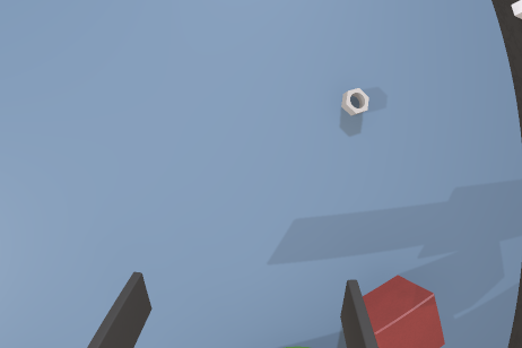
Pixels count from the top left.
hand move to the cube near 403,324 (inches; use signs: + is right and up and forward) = 2.2, -0.8, 0.2
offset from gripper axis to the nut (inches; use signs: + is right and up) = 1.7, 2.0
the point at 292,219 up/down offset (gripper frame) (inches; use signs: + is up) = 0.3
